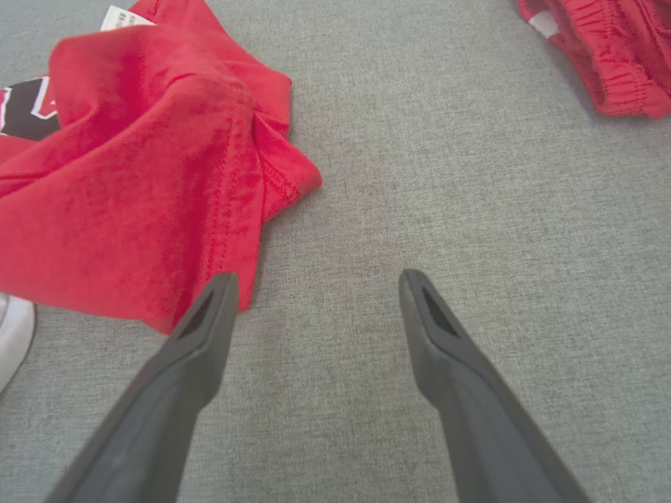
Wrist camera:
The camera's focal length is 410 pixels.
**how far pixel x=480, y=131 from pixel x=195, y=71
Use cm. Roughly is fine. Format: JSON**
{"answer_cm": 13}

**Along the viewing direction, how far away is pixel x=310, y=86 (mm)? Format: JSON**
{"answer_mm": 214}

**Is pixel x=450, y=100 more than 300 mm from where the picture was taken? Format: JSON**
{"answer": false}

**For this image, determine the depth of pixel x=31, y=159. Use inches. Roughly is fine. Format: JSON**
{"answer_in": 5}

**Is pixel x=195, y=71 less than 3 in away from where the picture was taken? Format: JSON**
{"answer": false}

